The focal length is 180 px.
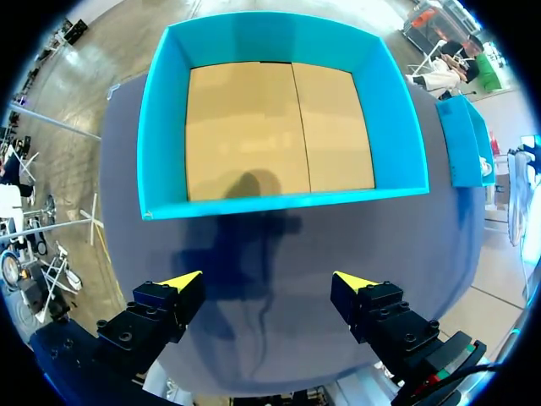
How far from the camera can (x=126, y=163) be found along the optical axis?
267mm

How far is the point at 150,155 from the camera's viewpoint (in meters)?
0.16

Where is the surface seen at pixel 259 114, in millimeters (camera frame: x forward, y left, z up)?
(287, 18, 164)

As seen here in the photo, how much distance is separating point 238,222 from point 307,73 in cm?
33.1

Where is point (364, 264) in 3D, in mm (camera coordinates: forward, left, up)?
(331, -206, -123)

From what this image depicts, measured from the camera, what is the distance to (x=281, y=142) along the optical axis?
0.967ft

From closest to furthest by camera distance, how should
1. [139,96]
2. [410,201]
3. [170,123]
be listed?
1. [170,123]
2. [139,96]
3. [410,201]

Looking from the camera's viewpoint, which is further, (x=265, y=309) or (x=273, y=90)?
(x=265, y=309)

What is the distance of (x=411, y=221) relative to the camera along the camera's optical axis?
0.34m

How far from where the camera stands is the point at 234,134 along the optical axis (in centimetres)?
28.6

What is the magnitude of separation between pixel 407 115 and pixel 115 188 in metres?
0.55

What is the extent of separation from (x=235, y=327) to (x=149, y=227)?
0.880ft

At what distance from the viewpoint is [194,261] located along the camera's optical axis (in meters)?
0.30

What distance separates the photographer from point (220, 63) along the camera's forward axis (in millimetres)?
265

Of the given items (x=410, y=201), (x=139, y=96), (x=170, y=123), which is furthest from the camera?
(x=410, y=201)

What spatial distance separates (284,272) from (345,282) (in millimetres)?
233

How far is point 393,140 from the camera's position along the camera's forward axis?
0.793 feet

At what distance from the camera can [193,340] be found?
30.6 cm

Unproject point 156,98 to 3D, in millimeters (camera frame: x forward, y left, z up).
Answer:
(161, 141, 137)

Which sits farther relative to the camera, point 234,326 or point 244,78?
point 234,326

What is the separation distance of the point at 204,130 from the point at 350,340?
603 mm

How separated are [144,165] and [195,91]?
215 millimetres

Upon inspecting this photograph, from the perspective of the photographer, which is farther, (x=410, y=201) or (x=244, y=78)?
(x=410, y=201)
